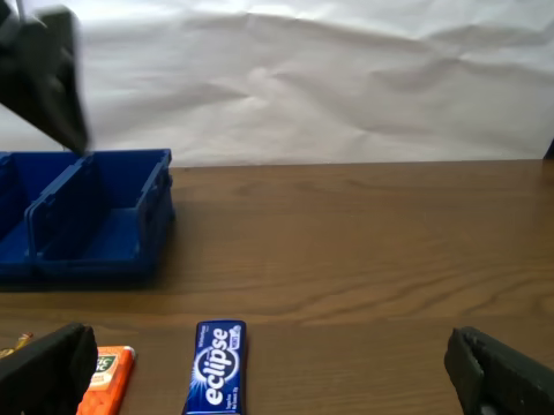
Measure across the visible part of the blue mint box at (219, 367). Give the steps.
Actual span ~ 3.6 cm
Edges: (193, 366), (245, 368)
Span in the image = sqrt((245 - 193)**2 + (368 - 366)**2) = 52 px
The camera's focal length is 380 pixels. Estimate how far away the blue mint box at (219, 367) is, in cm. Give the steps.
Distance from the camera = focal length * actual span / span in the image = 380 * 3.6 / 52 = 26.3 cm
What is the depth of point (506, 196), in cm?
54.0
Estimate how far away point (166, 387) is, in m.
0.272
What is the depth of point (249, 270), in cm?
38.9
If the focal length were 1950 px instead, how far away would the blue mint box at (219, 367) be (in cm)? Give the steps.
Distance from the camera = focal length * actual span / span in the image = 1950 * 3.6 / 52 = 135.0 cm
